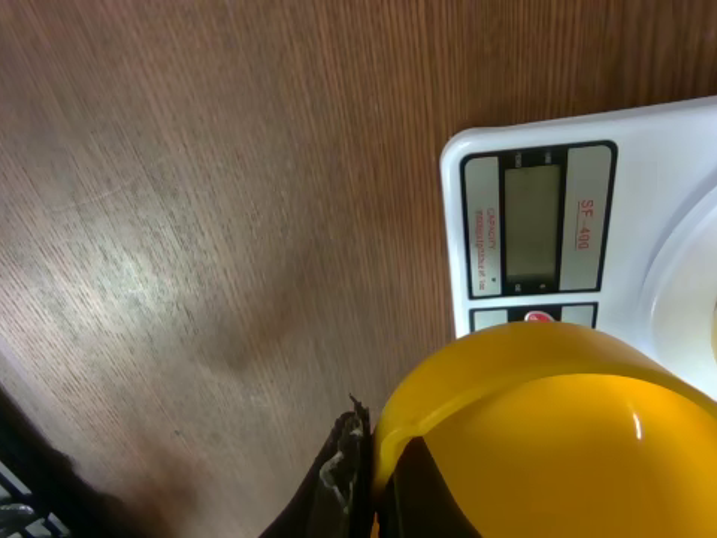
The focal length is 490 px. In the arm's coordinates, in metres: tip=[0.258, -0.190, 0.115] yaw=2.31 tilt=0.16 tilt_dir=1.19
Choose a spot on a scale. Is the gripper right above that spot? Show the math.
Scale: pixel (616, 208)
Where the gripper would land: (364, 179)
Error right in the picture ≈ 0.096 m
Error up in the picture ≈ -0.002 m
Picture right, in the arm's axes = (cos(yaw), sin(yaw)) = (cos(2.31), sin(2.31)) = (-0.674, 0.739)
Picture up, in the arm's axes = (-sin(yaw), cos(yaw)) = (-0.739, -0.674)
Move = error right × picture right + error up × picture up = 0.096 × (-0.674, 0.739) + (-0.002) × (-0.739, -0.674) = (-0.063, 0.072) m
Goal = tip + move = (0.258, -0.190) + (-0.063, 0.072) = (0.195, -0.118) m
Distance to move = √((-0.063)² + 0.072²) = 0.096 m
Lined up (within 0.02 m)? 0.096 ≥ 0.02, so no
